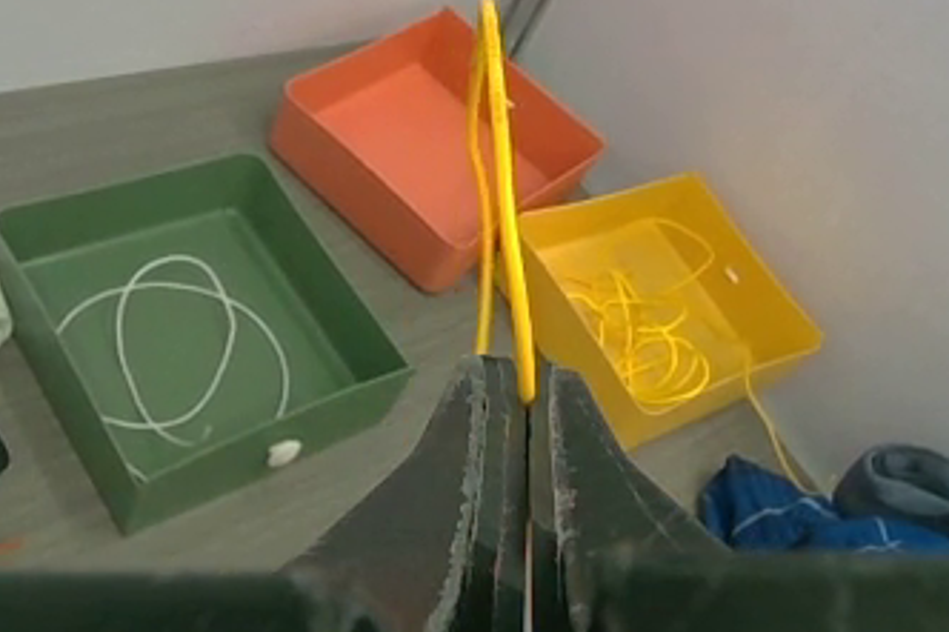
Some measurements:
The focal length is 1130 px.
Which of the green tray at (72, 253) and the orange tray at (410, 110) is the camera farther from?
Answer: The orange tray.
How far apart, point to point, are the green tray at (72, 253) and the orange tray at (410, 110), in cm?
Answer: About 31.9 cm.
More than 26 cm wide: is that true of the green tray at (72, 253)? (yes/no)
Answer: No.
